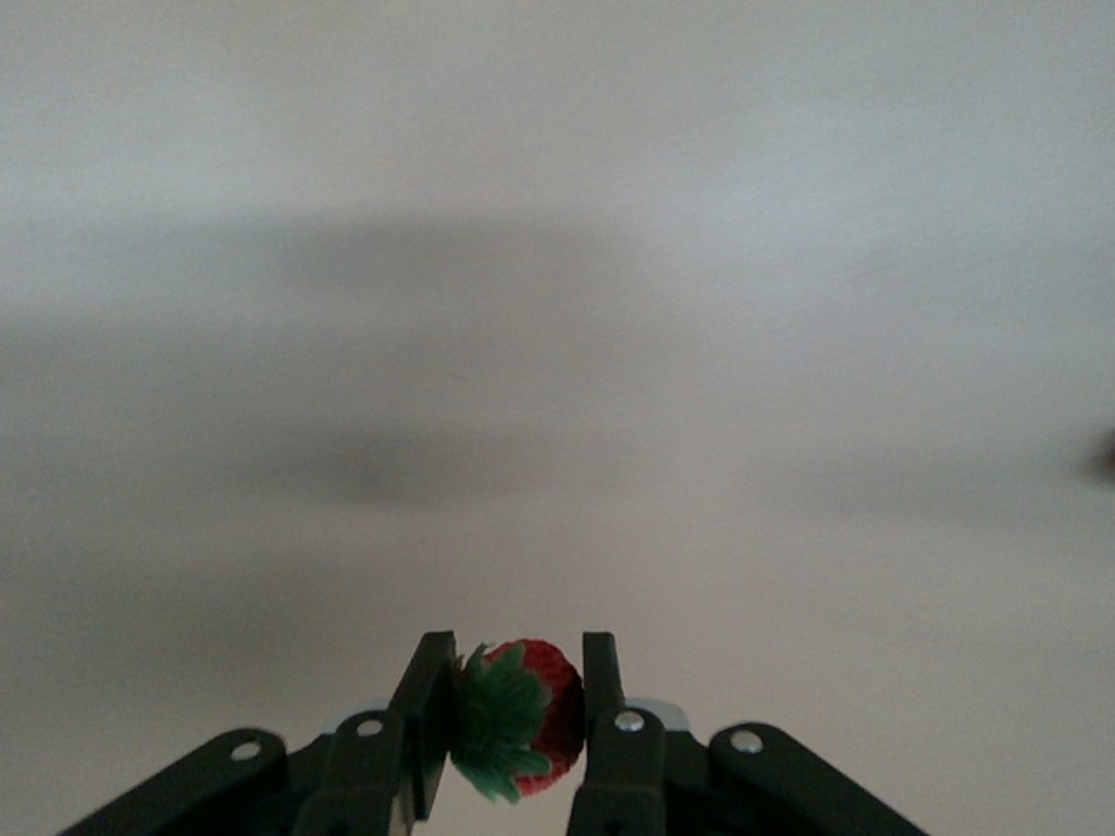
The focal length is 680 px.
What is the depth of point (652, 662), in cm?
35.3
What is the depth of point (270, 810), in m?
0.104
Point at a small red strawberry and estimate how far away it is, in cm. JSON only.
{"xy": [523, 720], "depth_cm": 13.7}
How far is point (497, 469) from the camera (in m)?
0.328
